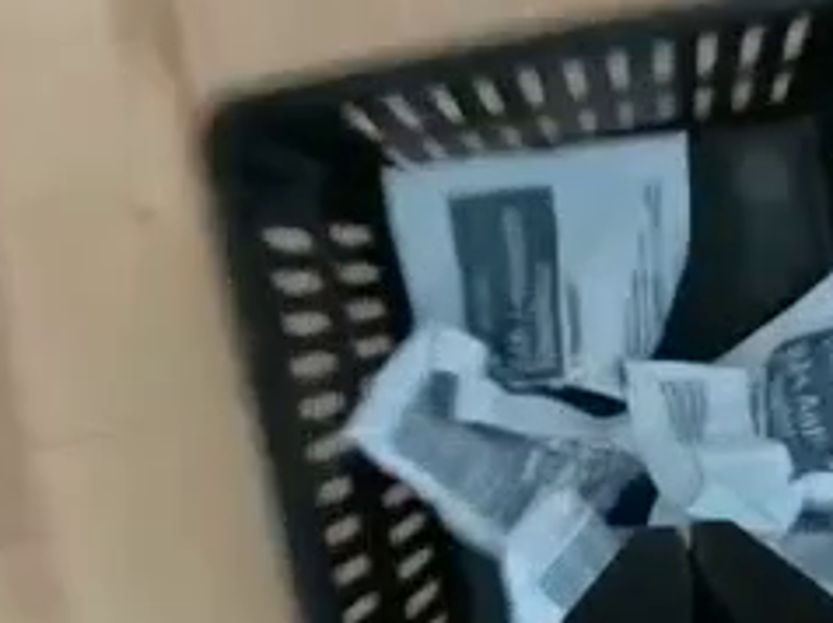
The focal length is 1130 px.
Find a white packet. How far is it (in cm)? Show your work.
Pixel: (537, 232)
Opposite edges: (407, 292), (685, 258)
Apparent span = √((685 − 407)² + (292 − 258)²) = 280 px
Real span ≈ 5.2 cm
Depth = focal length × real span ÷ apparent span = 1130 × 5.2 ÷ 280 = 21.0 cm
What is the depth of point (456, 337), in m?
0.199
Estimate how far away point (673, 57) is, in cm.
17.3
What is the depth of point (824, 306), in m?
0.192
